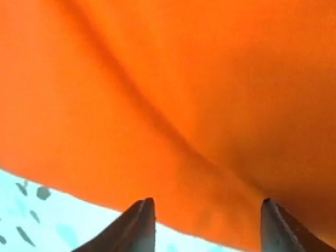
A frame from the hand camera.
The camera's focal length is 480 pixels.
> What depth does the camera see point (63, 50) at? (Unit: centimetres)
Somewhere near 17.8 centimetres.
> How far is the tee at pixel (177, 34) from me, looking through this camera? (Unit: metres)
It's about 0.150 metres away.
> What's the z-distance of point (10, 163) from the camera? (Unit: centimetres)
22.8 centimetres.
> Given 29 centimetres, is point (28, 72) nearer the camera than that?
Yes.
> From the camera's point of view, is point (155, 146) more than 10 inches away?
No.
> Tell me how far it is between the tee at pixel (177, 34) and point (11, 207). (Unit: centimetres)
Roughly 19.6 centimetres.
